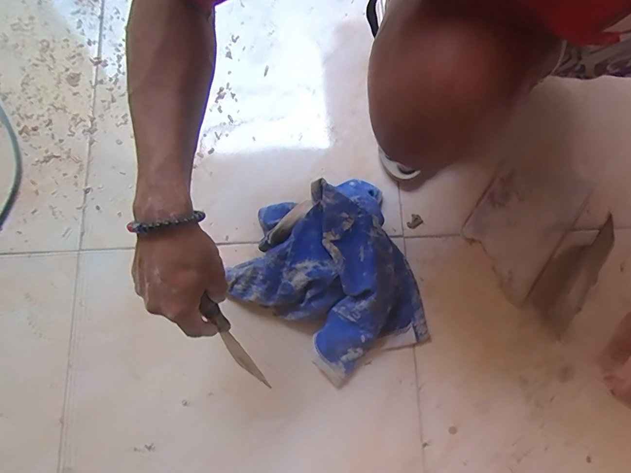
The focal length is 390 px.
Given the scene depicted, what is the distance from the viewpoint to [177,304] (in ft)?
1.13

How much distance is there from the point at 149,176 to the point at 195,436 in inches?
15.15

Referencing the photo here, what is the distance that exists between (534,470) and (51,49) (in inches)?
38.80

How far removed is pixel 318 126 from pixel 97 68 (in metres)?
0.39

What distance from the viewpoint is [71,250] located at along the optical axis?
0.59m

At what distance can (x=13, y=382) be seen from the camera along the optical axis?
0.55 m

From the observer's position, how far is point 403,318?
0.55 meters

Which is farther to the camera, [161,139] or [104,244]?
[104,244]

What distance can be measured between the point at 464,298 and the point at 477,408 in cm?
14.9

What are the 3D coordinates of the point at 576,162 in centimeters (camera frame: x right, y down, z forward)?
(39.6, -11.2, 59.0)

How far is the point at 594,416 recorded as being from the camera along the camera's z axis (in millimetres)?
522

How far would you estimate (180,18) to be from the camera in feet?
1.09

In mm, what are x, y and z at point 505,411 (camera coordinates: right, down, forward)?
(258, 237, 528)

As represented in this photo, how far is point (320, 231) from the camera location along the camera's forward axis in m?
0.51

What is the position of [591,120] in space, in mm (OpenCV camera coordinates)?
(421, -177, 593)

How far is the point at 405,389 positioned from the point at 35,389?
521 millimetres

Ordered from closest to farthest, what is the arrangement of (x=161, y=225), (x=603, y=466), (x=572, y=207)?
1. (x=161, y=225)
2. (x=603, y=466)
3. (x=572, y=207)

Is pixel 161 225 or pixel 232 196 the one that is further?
pixel 232 196

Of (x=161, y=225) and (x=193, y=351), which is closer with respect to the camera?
(x=161, y=225)

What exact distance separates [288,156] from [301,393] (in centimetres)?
35.4

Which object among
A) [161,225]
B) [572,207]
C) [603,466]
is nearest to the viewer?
[161,225]

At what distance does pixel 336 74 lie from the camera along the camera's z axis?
0.64 meters

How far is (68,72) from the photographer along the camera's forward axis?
64.8 cm
